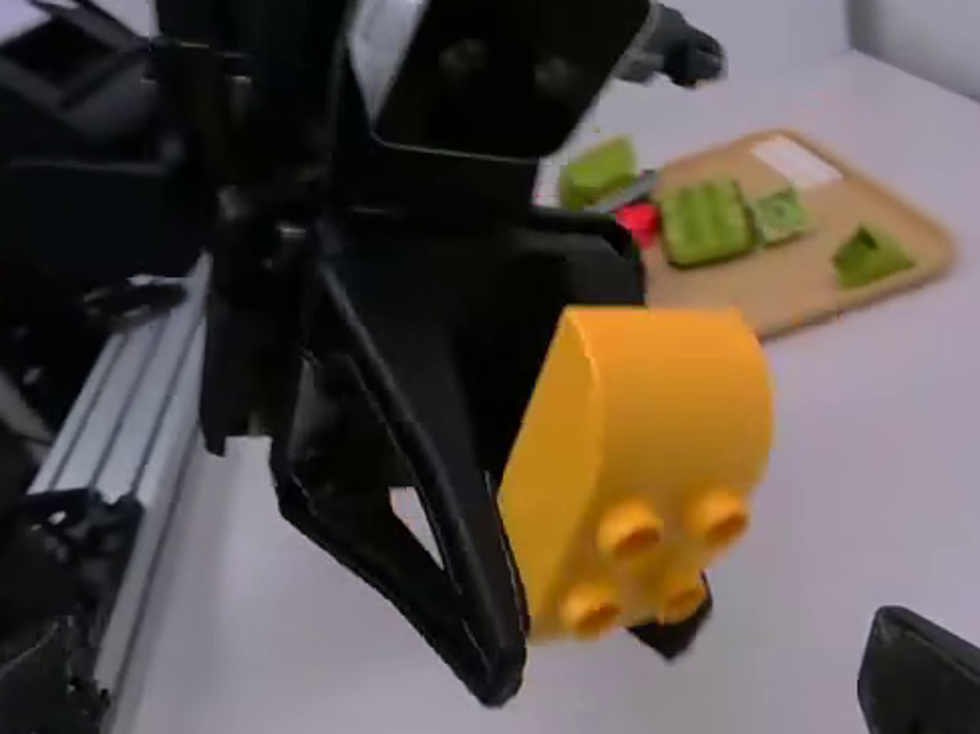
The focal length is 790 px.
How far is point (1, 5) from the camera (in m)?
0.235
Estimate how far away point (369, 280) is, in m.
0.145
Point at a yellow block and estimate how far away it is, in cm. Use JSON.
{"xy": [642, 443], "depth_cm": 10.3}
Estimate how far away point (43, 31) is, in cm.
23.7
